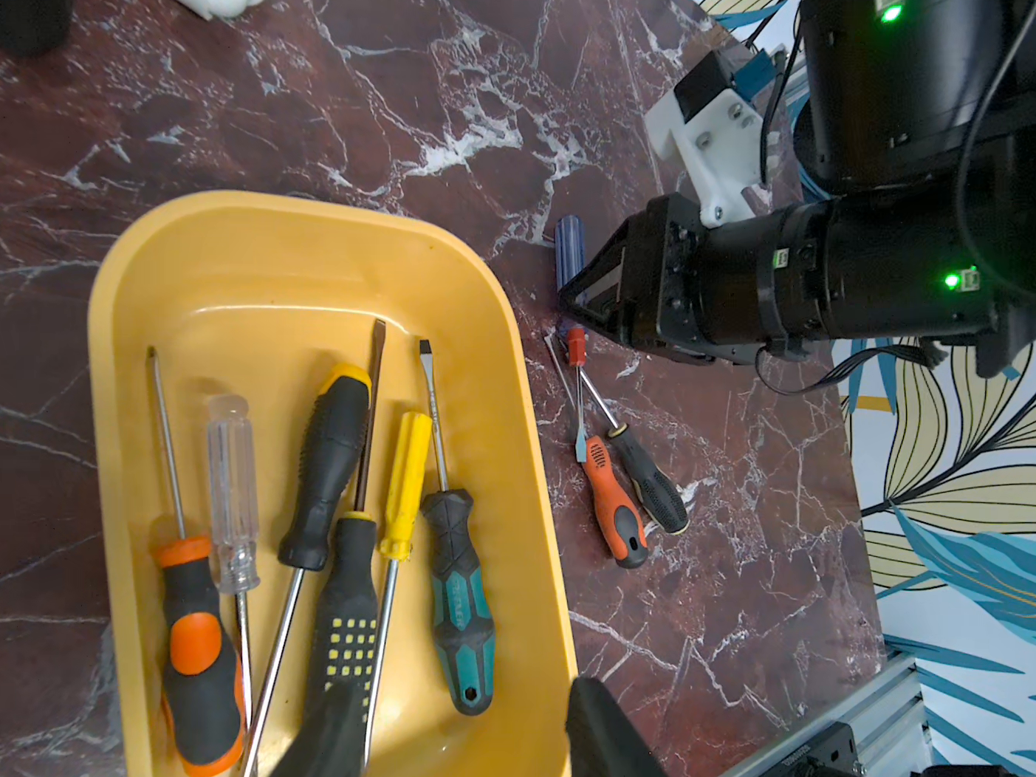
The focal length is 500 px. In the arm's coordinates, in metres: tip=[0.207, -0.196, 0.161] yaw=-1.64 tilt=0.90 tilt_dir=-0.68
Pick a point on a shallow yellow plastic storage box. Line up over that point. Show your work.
Shallow yellow plastic storage box: at (292, 269)
Going straight down, the gripper lands at: (262, 612)
Offset right in the image ≈ -0.006 m (measured in the arm's xy plane; from this camera angle, the point appears right of the landing spot)
Offset up in the image ≈ 0.136 m
Image right, in the arm's axes = (cos(yaw), sin(yaw)) = (cos(-1.64), sin(-1.64)) = (-0.069, -0.998)
Image up, in the arm's axes = (-sin(yaw), cos(yaw)) = (0.998, -0.069)
Move = offset right · image right + offset up · image up = -0.006 · (-0.069, -0.998) + 0.136 · (0.998, -0.069) = (0.136, -0.003) m
Target = tip + move = (0.207, -0.196) + (0.136, -0.003) = (0.343, -0.199) m
Distance to move = √(0.136² + (-0.003)²) = 0.136 m
Lined up before the move (within 0.02 m)? 0.136 ≥ 0.02, so no
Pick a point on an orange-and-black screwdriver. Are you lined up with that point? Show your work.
Orange-and-black screwdriver: at (616, 507)
Going straight down, the gripper lands at: (262, 612)
Offset right in the image ≈ 0.207 m
Offset up in the image ≈ 0.047 m
Image right, in the arm's axes = (cos(yaw), sin(yaw)) = (cos(-1.64), sin(-1.64)) = (-0.069, -0.998)
Image up, in the arm's axes = (-sin(yaw), cos(yaw)) = (0.998, -0.069)
Move = offset right · image right + offset up · image up = 0.207 · (-0.069, -0.998) + 0.047 · (0.998, -0.069) = (0.033, -0.210) m
Target = tip + move = (0.207, -0.196) + (0.033, -0.210) = (0.240, -0.406) m
Distance to move = √(0.033² + (-0.210)²) = 0.213 m
Lined up (within 0.02 m)? 0.213 ≥ 0.02, so no
